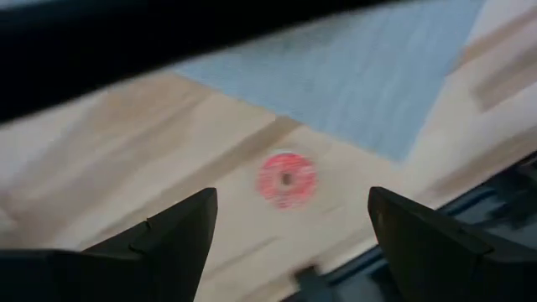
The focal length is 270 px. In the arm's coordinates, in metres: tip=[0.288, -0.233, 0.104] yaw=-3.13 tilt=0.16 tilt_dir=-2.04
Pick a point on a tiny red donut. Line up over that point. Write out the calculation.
Tiny red donut: pixel (287, 178)
Spot straight below the gripper: (272, 147)
Gap right in the picture: about 0.010 m
Gap up in the picture: about -0.022 m
Picture right, in the arm's axes = (cos(yaw), sin(yaw)) = (cos(-3.13), sin(-3.13)) = (-1.000, -0.012)
Picture up, in the arm's axes = (-sin(yaw), cos(yaw)) = (0.012, -1.000)
Move = gap right * picture right + gap up * picture up = 0.010 * (-1.000, -0.012) + (-0.022) * (0.012, -1.000) = (-0.010, 0.022) m
Goal = tip + move = (0.288, -0.233) + (-0.010, 0.022) = (0.278, -0.211) m
Distance to move = sqrt((-0.010)^2 + 0.022^2) = 0.024 m
Lined up to begin with (within 0.02 m)? 0.024 >= 0.02, so no
